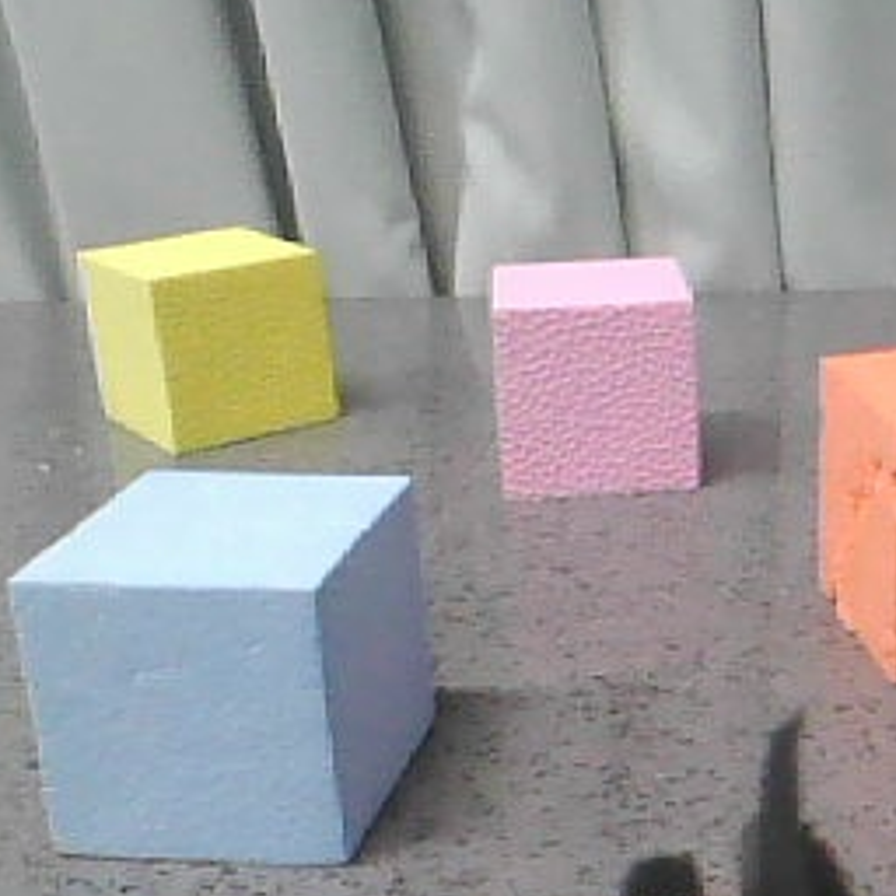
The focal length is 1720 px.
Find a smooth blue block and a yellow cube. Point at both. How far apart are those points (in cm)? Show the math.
Smooth blue block: at (229, 663), depth ≈ 32.0 cm
Yellow cube: at (211, 337), depth ≈ 57.1 cm
Gap across the image ≈ 11.3 cm
Depth gap = 57.1 − 32.0 = 25.1 cm
Distance = √(gap across the image² + depth gap²) = √(11.3² + 25.1²) = 27.5 cm
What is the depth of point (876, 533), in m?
0.396
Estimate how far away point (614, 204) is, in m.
0.769
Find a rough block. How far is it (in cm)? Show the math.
Pixel: (593, 337)
Edges: (590, 264), (601, 491)
Apparent size = √((601 − 590)² + (491 − 264)²) = 227 px
Real size ≈ 7.2 cm
Distance from the camera = focal length × real size / apparent size = 1720 × 7.2 / 227 = 54.6 cm
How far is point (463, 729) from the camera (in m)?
0.382
